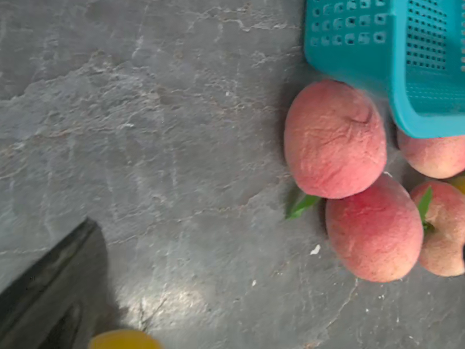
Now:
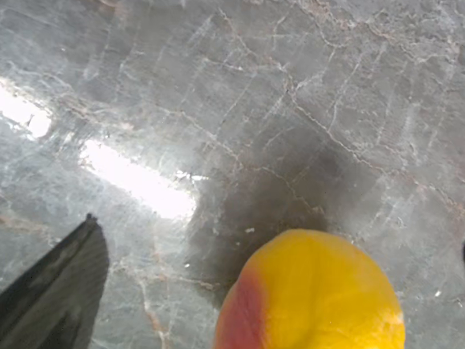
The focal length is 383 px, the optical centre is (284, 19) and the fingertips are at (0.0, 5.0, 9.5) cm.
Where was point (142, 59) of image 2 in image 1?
out of view
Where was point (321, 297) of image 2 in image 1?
out of view
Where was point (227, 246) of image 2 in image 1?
out of view
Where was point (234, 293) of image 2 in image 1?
out of view
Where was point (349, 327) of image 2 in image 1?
out of view
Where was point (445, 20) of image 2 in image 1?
[128, 81]
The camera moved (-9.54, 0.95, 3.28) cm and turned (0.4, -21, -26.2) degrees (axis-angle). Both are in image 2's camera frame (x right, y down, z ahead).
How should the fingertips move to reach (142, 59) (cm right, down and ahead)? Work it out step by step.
Same point in image 1: out of view, so can't triangulate
Depth by eye: about 14.7 cm
Right of the camera = (x - centre x) * depth / focal length = (142 - 284) * 14.7 / 383 = -5.5 cm
Down from the camera = (y - centre y) * depth / focal length = (59 - 19) * 14.7 / 383 = 1.5 cm
From the fingertips = (right, down, depth) - fingertips = (-5.5, 1.5, 14.7) - (0.0, 5.0, 9.5) = (-5.5, -3.5, 5.2) cm
Would closing now pinch that exact spot? no
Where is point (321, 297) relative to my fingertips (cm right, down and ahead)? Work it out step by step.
Same point in image 1: out of view, so can't triangulate
Depth by eye: about 14.2 cm
Right of the camera: about 1.4 cm
Down from the camera: about 9.6 cm
From the fingertips = (right, down, depth) - fingertips = (1.4, 9.6, 14.2) - (0.0, 5.0, 9.5) = (1.4, 4.6, 4.7) cm
Would closing now pinch that exact spot? no
